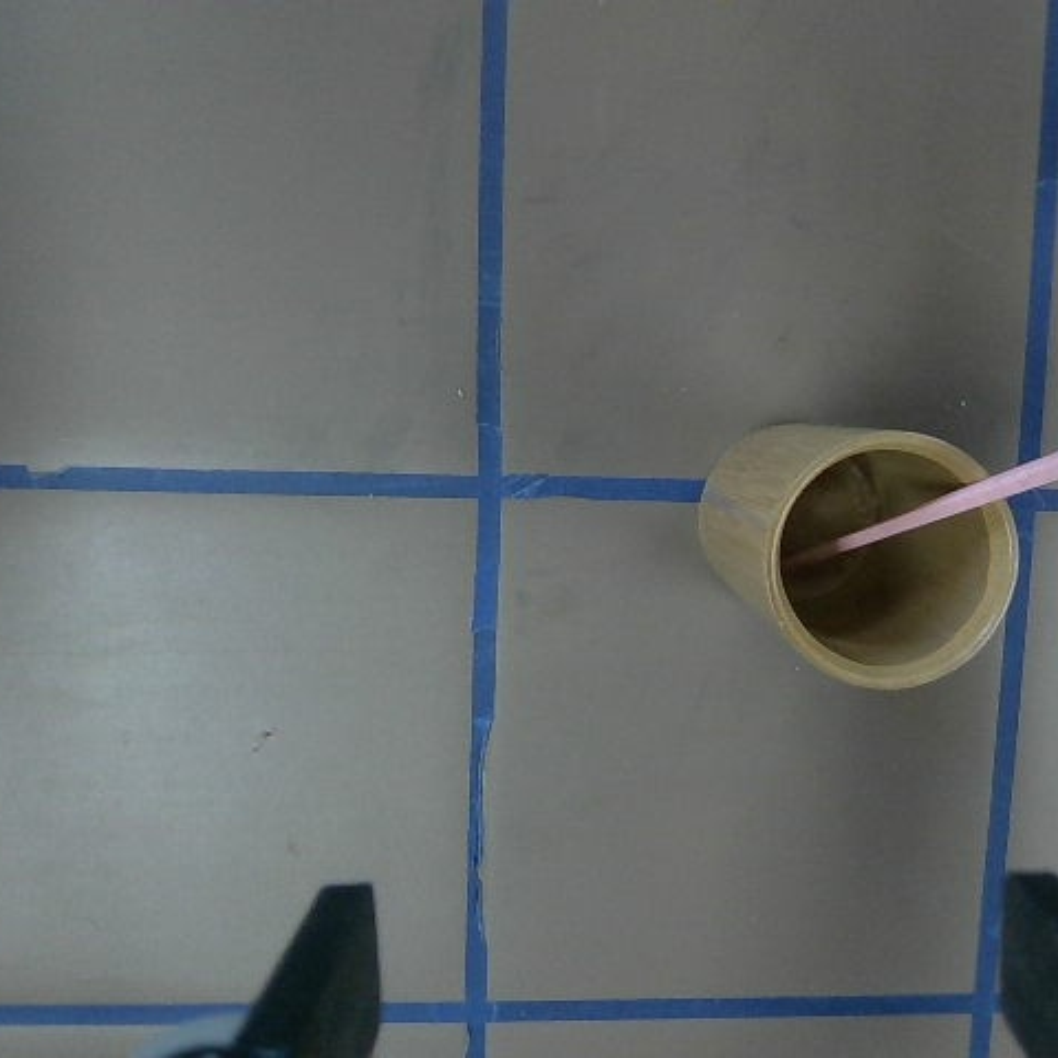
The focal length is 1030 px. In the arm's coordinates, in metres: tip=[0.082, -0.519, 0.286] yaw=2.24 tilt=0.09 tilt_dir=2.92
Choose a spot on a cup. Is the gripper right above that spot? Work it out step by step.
Cup: at (889, 616)
Going straight down, the gripper lands at: (589, 628)
Error right in the image ≈ 0.110 m
Error up in the image ≈ 0.011 m
Image right, in the arm's axes = (cos(yaw), sin(yaw)) = (cos(2.24), sin(2.24)) = (-0.620, 0.784)
Image up, in the arm's axes = (-sin(yaw), cos(yaw)) = (-0.784, -0.620)
Move = error right · image right + error up · image up = 0.110 · (-0.620, 0.784) + 0.011 · (-0.784, -0.620) = (-0.077, 0.079) m
New position = tip + move = (0.082, -0.519) + (-0.077, 0.079) = (0.005, -0.440) m
Length of the move = √((-0.077)² + 0.079²) = 0.110 m
Lined up (within 0.02 m)? 0.110 ≥ 0.02, so no
